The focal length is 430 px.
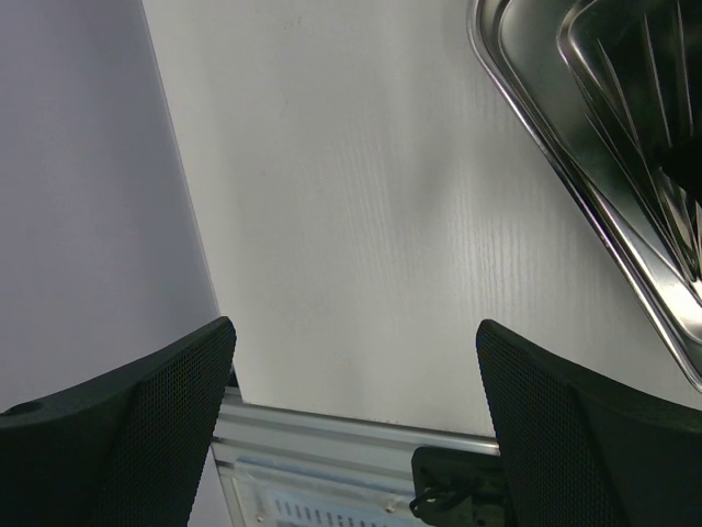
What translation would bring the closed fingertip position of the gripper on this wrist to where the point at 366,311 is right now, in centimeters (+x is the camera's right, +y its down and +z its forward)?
(0.7, 1.2, 15.9)

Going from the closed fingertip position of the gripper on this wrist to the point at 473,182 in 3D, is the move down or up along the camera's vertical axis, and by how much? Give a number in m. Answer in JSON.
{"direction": "up", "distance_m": 0.070}

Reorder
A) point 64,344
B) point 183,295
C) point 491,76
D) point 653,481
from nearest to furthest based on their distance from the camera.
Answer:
1. point 653,481
2. point 491,76
3. point 64,344
4. point 183,295

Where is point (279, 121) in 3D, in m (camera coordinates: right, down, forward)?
(-0.053, -0.098, 0.287)

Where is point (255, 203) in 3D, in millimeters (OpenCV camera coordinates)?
(-76, -46, 316)

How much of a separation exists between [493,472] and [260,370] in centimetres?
20.2

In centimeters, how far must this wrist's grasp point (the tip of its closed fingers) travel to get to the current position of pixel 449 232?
13.7

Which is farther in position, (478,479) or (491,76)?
(478,479)

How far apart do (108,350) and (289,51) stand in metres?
0.25

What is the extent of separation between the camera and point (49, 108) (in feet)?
0.93

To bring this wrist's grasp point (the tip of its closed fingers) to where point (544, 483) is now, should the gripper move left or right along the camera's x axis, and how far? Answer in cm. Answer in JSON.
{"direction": "right", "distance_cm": 4.3}

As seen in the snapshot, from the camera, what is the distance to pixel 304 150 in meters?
0.29

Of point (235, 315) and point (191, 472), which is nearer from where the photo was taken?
point (191, 472)

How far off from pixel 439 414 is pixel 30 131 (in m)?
0.34

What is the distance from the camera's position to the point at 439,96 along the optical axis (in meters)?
0.24

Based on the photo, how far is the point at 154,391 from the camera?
91mm

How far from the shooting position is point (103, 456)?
0.07m

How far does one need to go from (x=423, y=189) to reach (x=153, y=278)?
0.24 m

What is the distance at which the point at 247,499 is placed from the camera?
0.43 m

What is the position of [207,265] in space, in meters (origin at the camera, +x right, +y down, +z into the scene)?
(-0.125, -0.001, 0.354)

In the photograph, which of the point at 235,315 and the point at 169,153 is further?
the point at 235,315

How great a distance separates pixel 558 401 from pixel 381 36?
0.23 metres

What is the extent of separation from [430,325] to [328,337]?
8.2 centimetres

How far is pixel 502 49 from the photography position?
223 millimetres

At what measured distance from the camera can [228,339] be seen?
0.14 m

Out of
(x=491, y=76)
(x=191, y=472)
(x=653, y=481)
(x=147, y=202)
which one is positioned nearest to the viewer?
(x=653, y=481)

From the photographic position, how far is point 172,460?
0.10 metres
